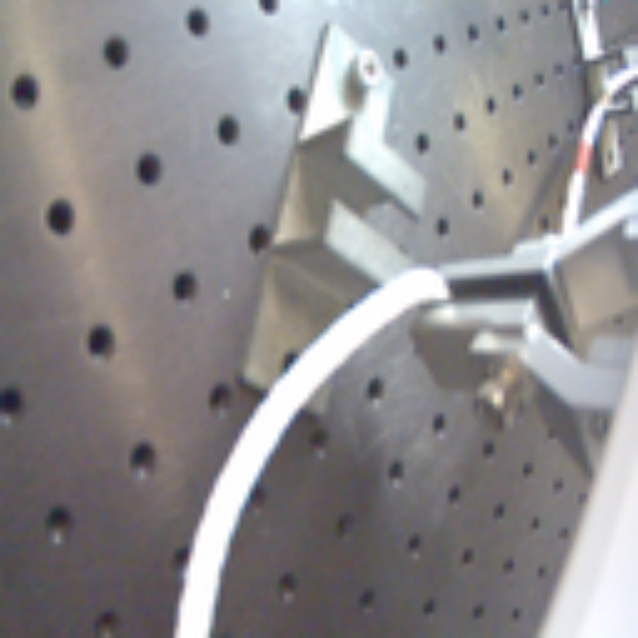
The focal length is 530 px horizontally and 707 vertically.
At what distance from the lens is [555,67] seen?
0.244 metres

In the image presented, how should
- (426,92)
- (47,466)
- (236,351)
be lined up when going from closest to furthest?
(47,466) → (236,351) → (426,92)

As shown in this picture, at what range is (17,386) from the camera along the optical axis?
102 mm

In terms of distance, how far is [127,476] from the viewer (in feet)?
0.384

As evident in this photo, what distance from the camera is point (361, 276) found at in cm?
12.9

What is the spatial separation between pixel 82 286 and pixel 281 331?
53 millimetres

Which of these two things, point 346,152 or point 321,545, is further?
point 321,545

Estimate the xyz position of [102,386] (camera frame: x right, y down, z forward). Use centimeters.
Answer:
(-5.1, 1.1, 11.4)

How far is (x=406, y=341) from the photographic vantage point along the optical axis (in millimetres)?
173

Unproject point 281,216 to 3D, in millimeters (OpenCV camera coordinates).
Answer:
(-11, -21, 140)

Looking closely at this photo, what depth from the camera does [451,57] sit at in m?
0.187

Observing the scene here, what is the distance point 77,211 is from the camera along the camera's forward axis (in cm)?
11.0

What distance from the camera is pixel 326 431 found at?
0.154 meters

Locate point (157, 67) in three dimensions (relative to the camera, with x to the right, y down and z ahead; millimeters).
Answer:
(-41, -48, 120)

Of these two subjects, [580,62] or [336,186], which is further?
[580,62]

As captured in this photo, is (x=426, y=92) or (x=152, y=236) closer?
(x=152, y=236)

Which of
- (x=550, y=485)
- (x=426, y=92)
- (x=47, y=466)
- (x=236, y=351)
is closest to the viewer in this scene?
(x=47, y=466)

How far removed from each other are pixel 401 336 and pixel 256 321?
56mm

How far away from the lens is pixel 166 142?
0.122m

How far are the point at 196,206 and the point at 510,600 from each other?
19.0cm

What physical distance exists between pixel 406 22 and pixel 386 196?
0.228 feet

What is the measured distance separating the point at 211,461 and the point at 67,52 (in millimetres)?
84

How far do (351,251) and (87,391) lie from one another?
0.218 feet
